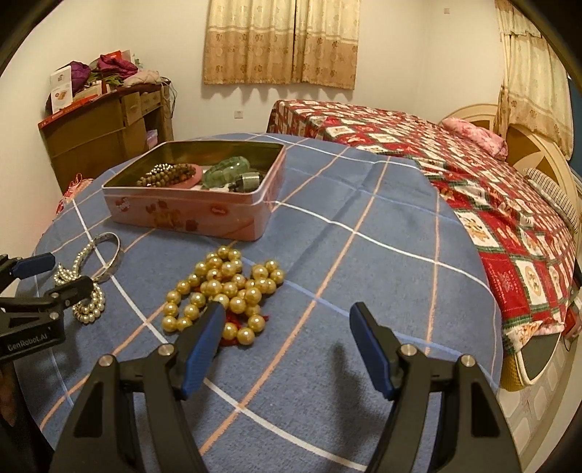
Along the viewing direction, how far away is the point at column 152, row 108? Report lengths in centimetres. Reply in plain English. It's 119.4 centimetres away.
Quick sanity check: the point at column 409, row 319 more than 30 centimetres out from the camera? no
How far back from the lens is the point at column 219, row 186? Report lengths in centimetres. Reply in plain English. Depth: 24.8 centimetres.
The point at column 409, row 303 vs the point at column 248, row 394, which is nearer the lens? Reply in plain English. That would be the point at column 248, row 394.
Measured from the camera, is the point at column 328, row 336 farther than the point at column 220, row 108? no
